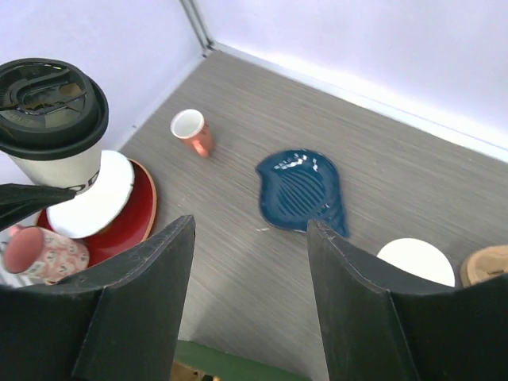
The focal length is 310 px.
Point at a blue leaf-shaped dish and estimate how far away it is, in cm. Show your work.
Location: (300, 182)
Endpoints: (259, 199), (340, 191)
Span in pixels = √((340 − 259)² + (199 − 191)²) = 81 px
Physical span ≈ 14.5 cm
Depth = focal length × physical span ÷ span in pixels = 310 × 14.5 ÷ 81 = 55.5 cm
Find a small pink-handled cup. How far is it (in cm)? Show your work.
Location: (37, 253)
Endpoints: (41, 278), (52, 232)
Span in pixels = √((52 − 41)² + (278 − 232)²) = 47 px
Physical span ≈ 8.3 cm
Depth = focal length × physical span ÷ span in pixels = 310 × 8.3 ÷ 47 = 54.7 cm
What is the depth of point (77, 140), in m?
0.23
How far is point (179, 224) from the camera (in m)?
0.13
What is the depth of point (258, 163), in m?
0.64
